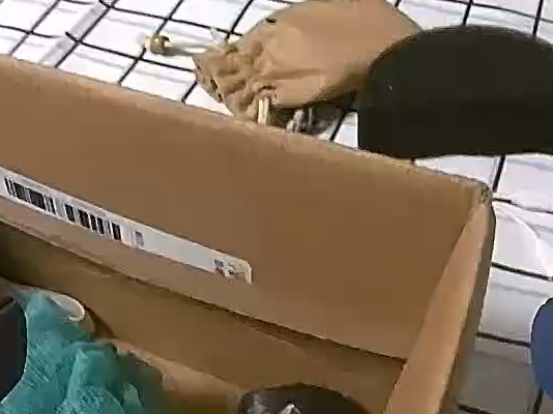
> I'd like the real length of the tan pouch at 315,54, please. Give it in mm. Leave out the unit.
129
> whats closer to the camera the tan pouch at 315,54 or the cardboard box at 191,163
cardboard box
